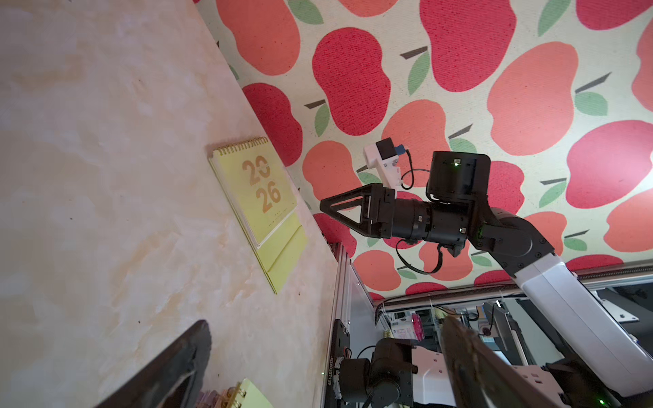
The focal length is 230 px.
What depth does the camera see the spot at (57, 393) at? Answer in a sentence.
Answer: The distance from the camera to the spot at (57, 393) is 14.1 cm.
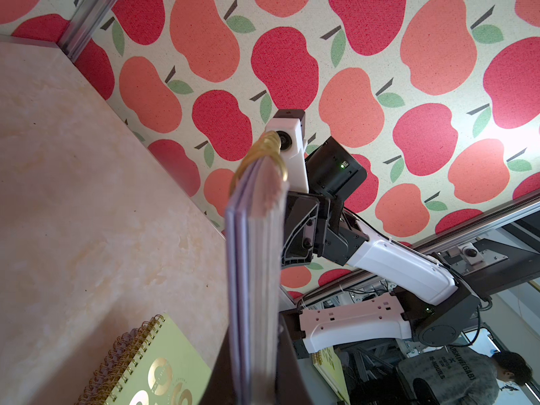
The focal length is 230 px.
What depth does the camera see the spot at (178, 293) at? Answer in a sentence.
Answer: The distance from the camera to the spot at (178, 293) is 43.2 cm.
